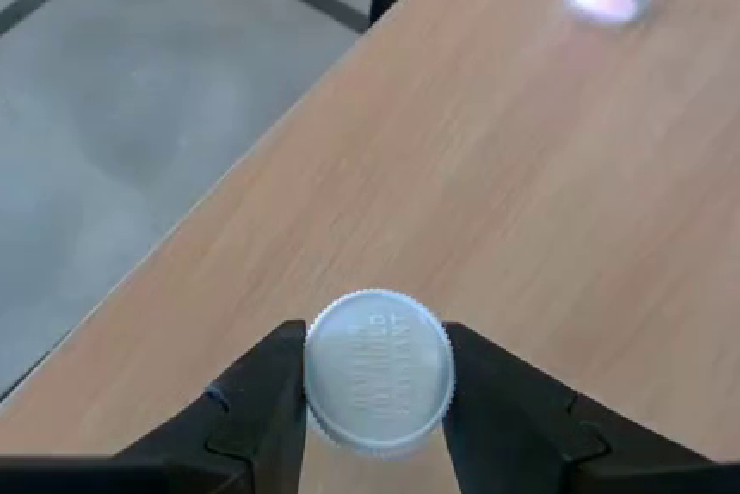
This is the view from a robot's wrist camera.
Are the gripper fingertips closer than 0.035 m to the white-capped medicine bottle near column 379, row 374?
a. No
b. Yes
b.

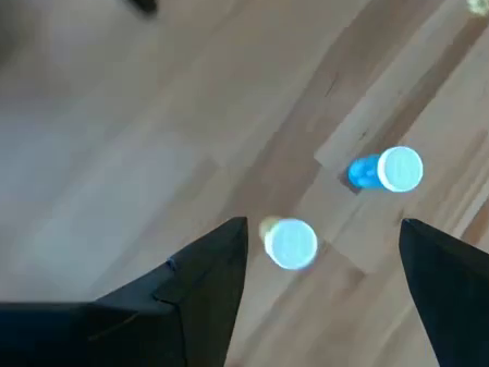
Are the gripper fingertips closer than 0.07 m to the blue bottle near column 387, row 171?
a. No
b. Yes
a.

